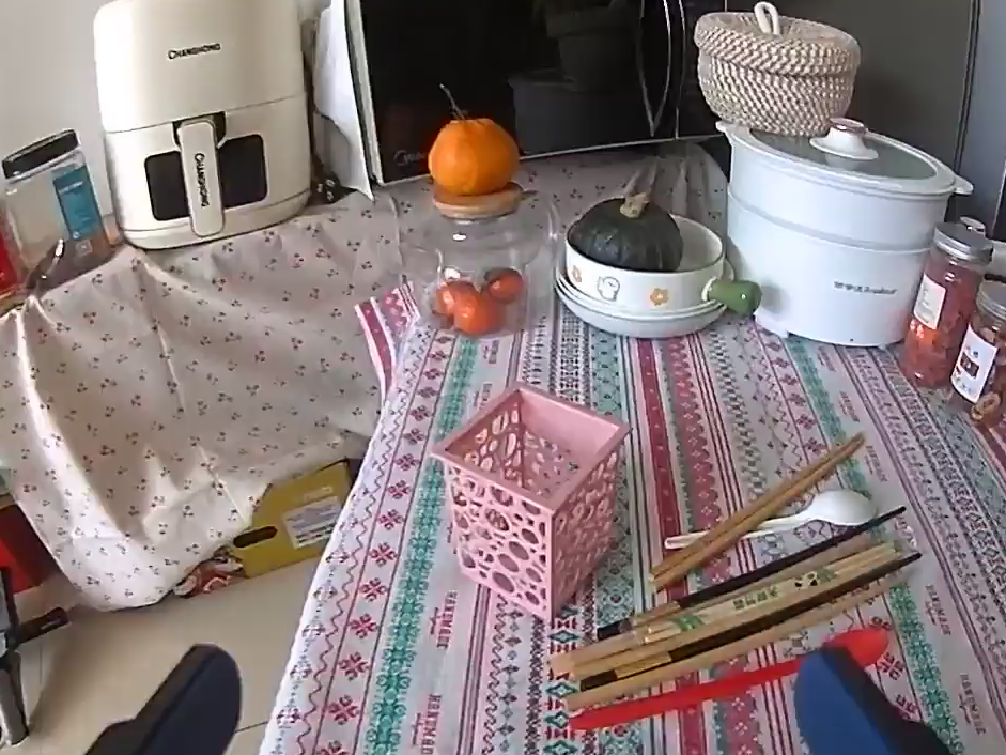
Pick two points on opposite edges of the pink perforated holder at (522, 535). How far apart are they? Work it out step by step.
Real span ≈ 11.5 cm
Edge pixels: (488, 586), (558, 399)
Span in pixels = √((558 - 488)² + (586 - 399)²) = 200 px
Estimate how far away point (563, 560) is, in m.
0.346
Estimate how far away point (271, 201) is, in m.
0.626
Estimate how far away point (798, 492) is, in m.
0.428
